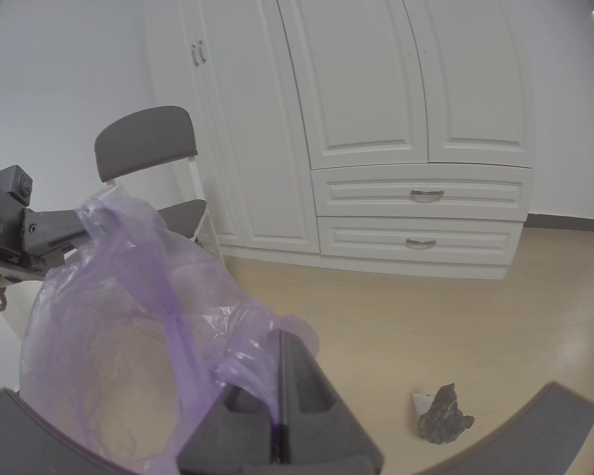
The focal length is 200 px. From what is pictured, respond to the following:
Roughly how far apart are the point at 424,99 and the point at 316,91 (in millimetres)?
340

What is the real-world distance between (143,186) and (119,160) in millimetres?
556

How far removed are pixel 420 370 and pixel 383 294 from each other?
31.4 cm

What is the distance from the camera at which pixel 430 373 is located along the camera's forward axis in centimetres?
41.2

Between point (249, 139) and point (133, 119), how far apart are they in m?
0.446

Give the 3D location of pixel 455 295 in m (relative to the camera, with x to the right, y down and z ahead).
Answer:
(0.592, 0.212, 0.624)

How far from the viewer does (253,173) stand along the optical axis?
80.8cm

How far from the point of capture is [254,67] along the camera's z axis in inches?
22.87

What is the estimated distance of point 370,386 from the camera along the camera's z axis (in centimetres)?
42.6

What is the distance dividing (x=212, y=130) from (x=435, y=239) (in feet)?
3.300

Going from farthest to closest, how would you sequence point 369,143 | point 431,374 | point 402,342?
point 369,143 → point 402,342 → point 431,374

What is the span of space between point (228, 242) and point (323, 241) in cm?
55.4

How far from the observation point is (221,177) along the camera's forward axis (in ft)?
2.890

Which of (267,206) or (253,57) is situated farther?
(267,206)

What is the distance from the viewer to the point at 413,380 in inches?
16.17

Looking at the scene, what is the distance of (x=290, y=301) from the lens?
756mm

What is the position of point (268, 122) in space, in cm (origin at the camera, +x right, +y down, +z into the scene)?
(-10.1, -43.0, 67.7)

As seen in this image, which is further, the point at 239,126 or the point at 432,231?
the point at 239,126

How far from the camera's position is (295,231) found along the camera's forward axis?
0.871 m

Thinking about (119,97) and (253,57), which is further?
(119,97)

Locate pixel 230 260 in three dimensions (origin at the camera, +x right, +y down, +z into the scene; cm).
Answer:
(-37.5, 13.5, 109.7)

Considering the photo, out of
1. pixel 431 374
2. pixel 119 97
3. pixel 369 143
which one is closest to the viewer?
pixel 431 374

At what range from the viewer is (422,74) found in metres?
0.433
